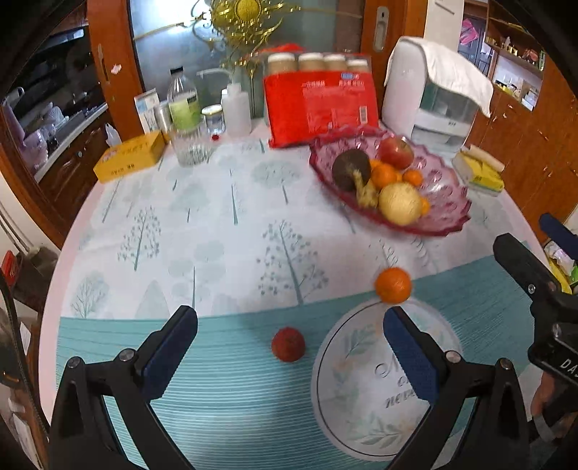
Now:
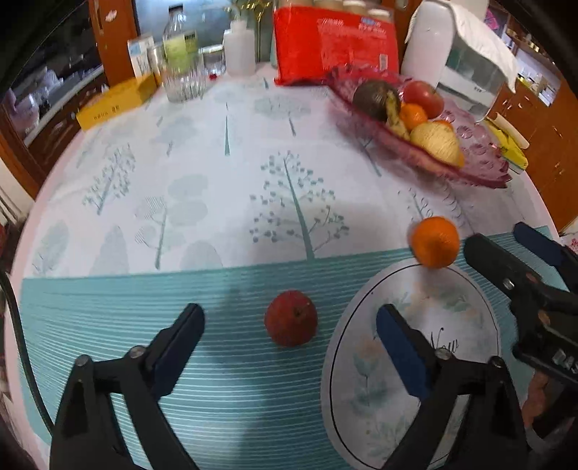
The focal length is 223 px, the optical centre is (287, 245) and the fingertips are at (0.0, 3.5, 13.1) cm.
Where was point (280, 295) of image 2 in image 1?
[280, 330]
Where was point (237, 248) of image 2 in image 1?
[249, 299]
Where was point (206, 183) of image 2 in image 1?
[222, 248]
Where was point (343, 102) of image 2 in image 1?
[321, 178]
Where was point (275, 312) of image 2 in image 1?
[275, 341]
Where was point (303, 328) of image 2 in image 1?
[295, 350]
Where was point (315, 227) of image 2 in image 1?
[304, 281]
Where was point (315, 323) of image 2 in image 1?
[303, 347]
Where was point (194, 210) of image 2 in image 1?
[215, 270]
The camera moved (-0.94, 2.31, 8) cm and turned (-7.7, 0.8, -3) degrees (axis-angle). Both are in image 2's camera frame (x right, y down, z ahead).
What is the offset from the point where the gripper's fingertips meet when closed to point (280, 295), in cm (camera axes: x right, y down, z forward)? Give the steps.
In image 1: (280, 330)
Lens distortion: small
Without the rotation = (280, 330) rotated by (7.7, -0.8, 3) degrees = (274, 297)
Disparity in x = 274 - 280 = -6 px, too small to triangulate
Estimated depth ≈ 13.7 cm
Right of the camera = (x - centre x) · depth / focal length = (280 - 287) · 13.7 / 223 = -0.4 cm
Down from the camera = (y - centre y) · depth / focal length = (295 - 245) · 13.7 / 223 = 3.1 cm
From the fingertips = (right, down, depth) - fingertips = (-0.4, 3.1, 13.7) - (0.0, 3.5, 13.1) = (-0.4, -0.4, 0.6) cm
Would closing now pinch that exact spot? maybe
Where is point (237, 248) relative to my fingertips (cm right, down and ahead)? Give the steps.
In image 1: (249, 299)
Lens distortion: too large to triangulate
Estimated depth ≈ 17.3 cm
Right of the camera = (x - centre x) · depth / focal length = (237 - 287) · 17.3 / 223 = -3.9 cm
Down from the camera = (y - centre y) · depth / focal length = (248 - 245) · 17.3 / 223 = 0.2 cm
From the fingertips = (right, down, depth) - fingertips = (-3.9, 0.2, 17.3) - (0.0, 3.5, 13.1) = (-3.9, -3.3, 4.2) cm
Would closing now pinch that exact spot? no
